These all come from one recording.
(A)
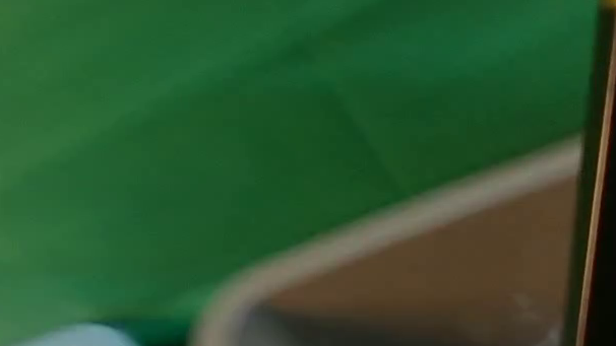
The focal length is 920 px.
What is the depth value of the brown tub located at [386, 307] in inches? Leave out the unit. 13.5
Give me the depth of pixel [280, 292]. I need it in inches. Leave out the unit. 13.0
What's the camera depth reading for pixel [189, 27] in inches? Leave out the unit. 10.9
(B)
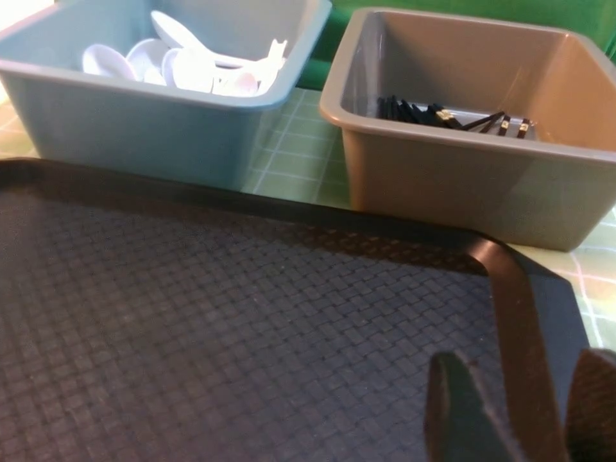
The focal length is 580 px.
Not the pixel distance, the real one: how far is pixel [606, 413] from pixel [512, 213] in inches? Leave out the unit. 11.0
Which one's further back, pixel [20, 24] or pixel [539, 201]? pixel [20, 24]
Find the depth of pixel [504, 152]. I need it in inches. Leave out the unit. 12.9
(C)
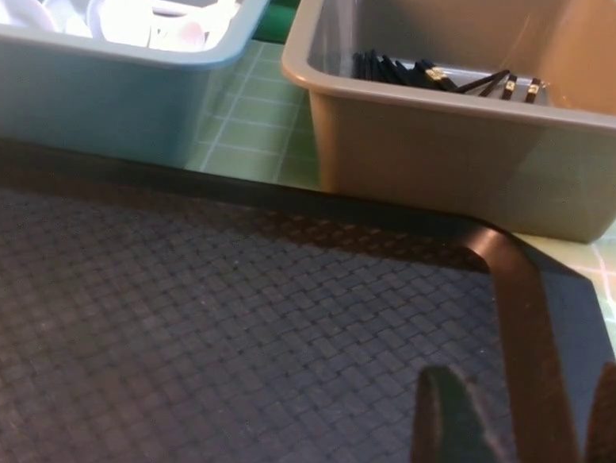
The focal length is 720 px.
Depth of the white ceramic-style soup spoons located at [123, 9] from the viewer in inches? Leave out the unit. 20.4
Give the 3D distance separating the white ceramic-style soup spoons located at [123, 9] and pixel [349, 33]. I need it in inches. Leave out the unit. 6.7
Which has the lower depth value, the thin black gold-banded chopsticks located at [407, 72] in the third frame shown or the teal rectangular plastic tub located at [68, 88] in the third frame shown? teal rectangular plastic tub
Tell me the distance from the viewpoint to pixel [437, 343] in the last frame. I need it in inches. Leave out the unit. 12.4
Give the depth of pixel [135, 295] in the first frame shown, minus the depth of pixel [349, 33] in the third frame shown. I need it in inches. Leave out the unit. -8.0
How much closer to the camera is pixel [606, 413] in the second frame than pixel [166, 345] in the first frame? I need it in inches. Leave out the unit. 11.0
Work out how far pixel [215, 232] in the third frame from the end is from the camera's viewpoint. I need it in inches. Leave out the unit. 13.1
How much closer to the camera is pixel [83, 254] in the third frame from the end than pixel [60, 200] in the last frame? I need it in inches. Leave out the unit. 2.3
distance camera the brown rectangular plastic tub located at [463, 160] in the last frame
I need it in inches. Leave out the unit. 13.9
